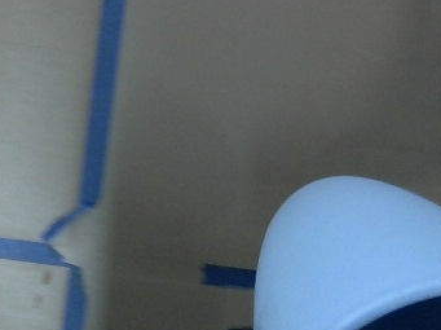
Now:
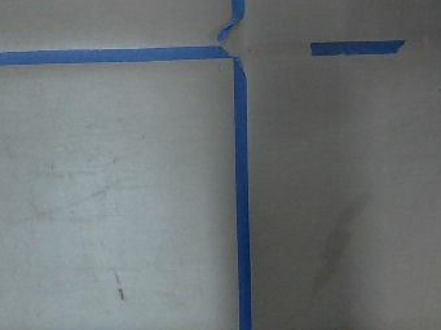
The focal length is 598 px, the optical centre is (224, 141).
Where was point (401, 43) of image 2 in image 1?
hidden
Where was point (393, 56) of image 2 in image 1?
hidden
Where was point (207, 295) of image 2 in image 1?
out of view
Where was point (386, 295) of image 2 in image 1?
out of view
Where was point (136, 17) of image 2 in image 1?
out of view
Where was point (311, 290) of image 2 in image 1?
out of view
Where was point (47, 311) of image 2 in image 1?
out of view
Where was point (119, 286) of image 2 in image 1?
out of view
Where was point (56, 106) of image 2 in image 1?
out of view
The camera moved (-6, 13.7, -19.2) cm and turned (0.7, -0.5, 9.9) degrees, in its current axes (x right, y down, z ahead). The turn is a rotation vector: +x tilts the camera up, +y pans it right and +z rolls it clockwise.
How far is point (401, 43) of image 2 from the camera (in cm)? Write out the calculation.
Same point in image 1: hidden, so can't triangulate
Estimated depth ~ 47.2 cm
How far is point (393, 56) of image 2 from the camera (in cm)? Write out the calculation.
Same point in image 1: hidden, so can't triangulate
Estimated depth ~ 47.3 cm
